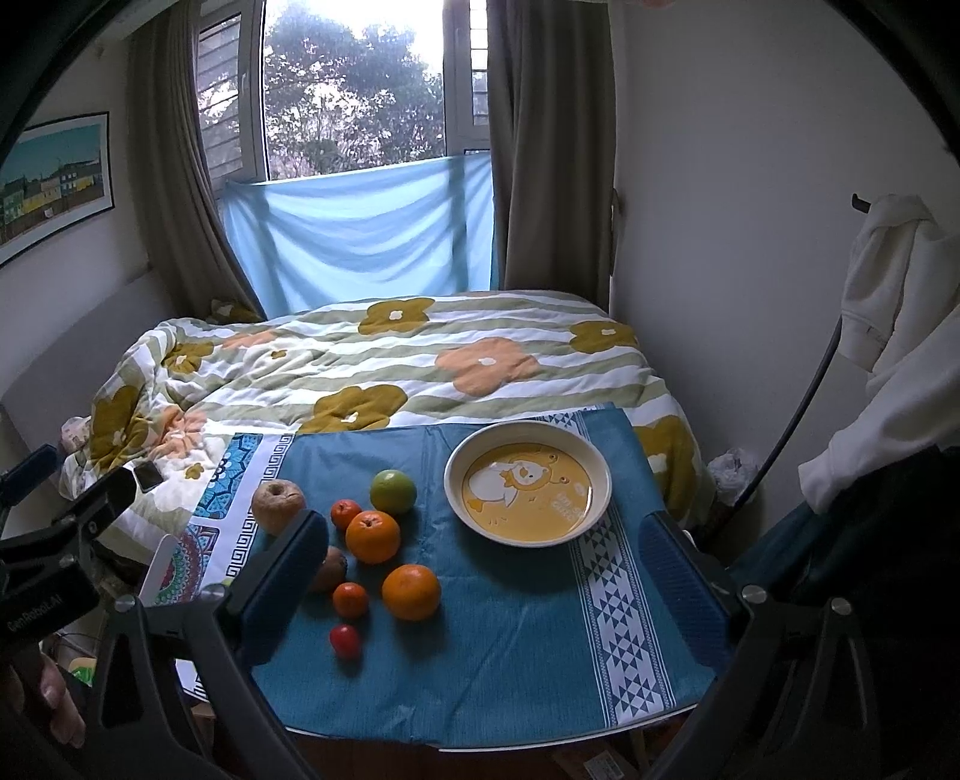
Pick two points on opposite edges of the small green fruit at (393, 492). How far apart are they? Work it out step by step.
Actual size ≈ 5.4 cm
Edges: (371, 483), (414, 501)
Size in pixels = √((414 - 371)² + (501 - 483)²) = 47 px
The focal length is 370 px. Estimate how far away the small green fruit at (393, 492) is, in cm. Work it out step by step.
Depth = focal length · actual size / size in pixels = 370 · 5.4 / 47 = 42.5 cm
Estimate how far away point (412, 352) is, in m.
1.088
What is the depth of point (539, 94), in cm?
101.4
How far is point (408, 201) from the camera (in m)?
1.425
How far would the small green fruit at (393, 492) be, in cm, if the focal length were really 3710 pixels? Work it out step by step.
Depth = focal length · actual size / size in pixels = 3710 · 5.4 / 47 = 426.3 cm
